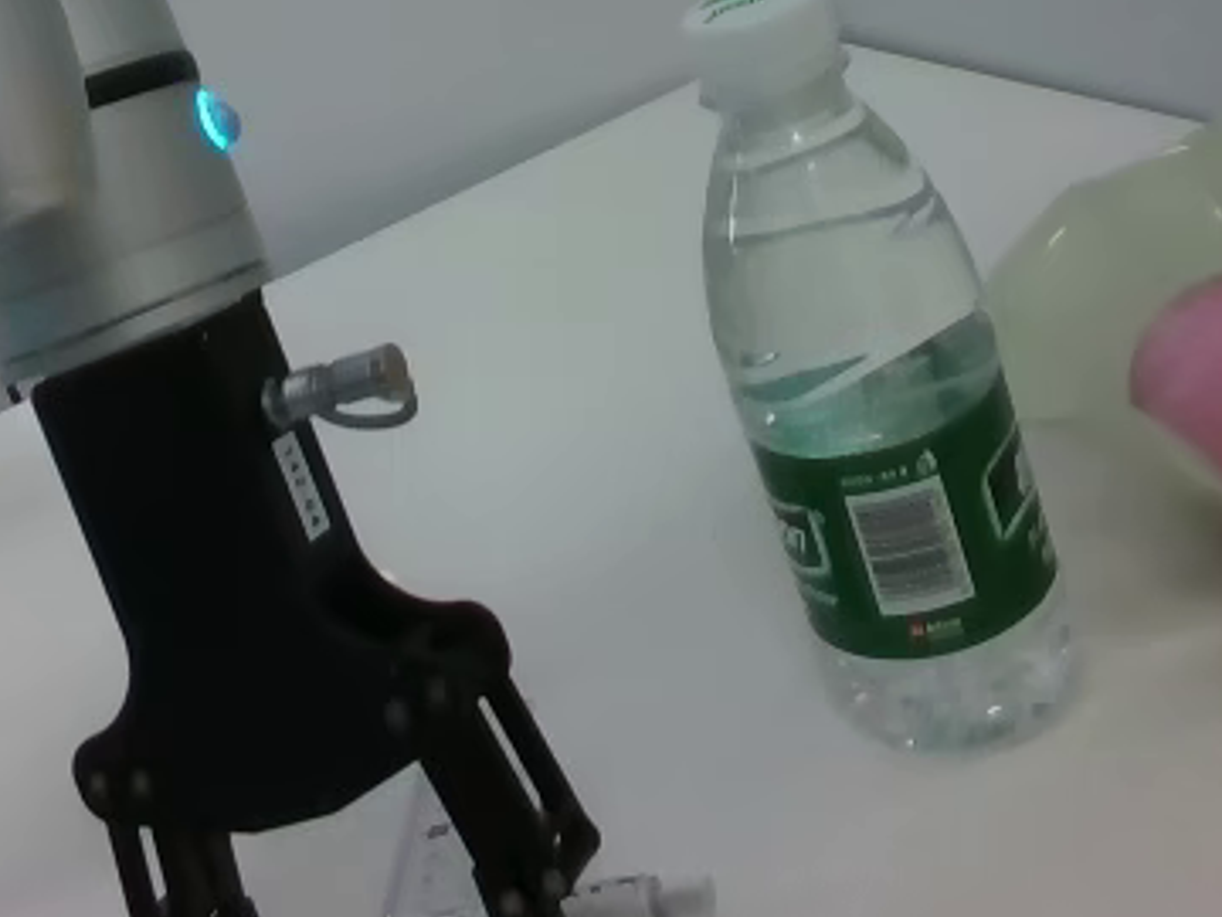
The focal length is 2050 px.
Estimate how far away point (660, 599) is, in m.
0.577
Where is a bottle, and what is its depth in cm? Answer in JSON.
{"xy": [884, 419], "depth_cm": 44.1}
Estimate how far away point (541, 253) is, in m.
0.855
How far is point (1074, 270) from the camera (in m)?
0.580
